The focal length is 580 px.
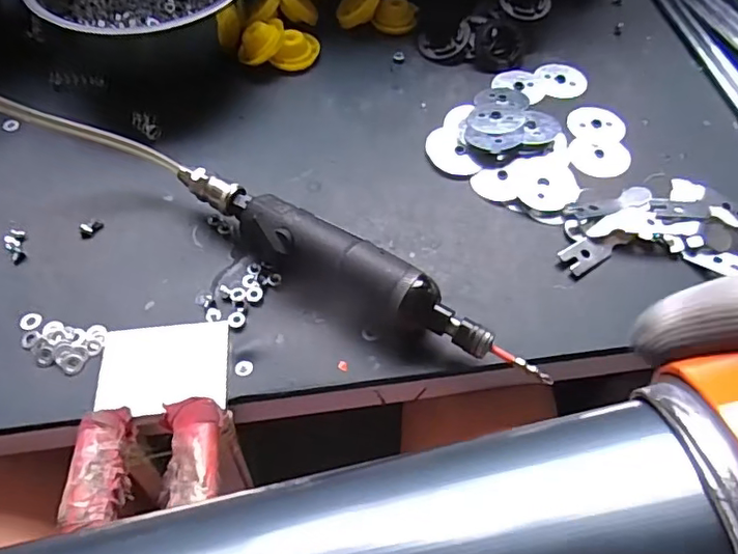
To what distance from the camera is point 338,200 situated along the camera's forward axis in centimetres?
43.4

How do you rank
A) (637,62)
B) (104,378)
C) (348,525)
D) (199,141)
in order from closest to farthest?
(348,525) < (104,378) < (199,141) < (637,62)

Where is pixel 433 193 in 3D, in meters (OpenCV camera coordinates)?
(0.050, -0.064, 0.443)

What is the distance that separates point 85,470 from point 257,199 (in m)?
0.19

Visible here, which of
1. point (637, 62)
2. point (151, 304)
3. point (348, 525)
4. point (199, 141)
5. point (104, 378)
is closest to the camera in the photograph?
point (348, 525)

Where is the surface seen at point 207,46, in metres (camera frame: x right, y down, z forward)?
(-0.139, -0.199, 0.497)

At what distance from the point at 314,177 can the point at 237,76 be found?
134 millimetres

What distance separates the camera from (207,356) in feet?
1.16

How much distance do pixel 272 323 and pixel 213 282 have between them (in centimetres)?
5.2

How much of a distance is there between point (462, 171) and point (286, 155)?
140 millimetres

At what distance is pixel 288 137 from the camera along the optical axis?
0.47 meters

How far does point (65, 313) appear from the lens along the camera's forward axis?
0.37 m

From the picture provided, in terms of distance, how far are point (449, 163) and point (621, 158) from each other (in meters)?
0.14

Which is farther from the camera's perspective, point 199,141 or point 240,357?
point 199,141

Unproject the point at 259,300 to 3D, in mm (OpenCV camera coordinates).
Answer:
(-72, 15, 381)

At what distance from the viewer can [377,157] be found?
46.0cm

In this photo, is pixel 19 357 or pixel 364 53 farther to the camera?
pixel 364 53

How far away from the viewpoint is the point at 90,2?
51.1 cm

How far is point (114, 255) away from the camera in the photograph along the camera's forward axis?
1.325 ft

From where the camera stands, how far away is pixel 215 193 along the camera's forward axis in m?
0.39

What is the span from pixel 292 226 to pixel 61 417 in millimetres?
176

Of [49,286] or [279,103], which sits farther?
[279,103]

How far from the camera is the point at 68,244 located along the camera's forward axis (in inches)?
16.00
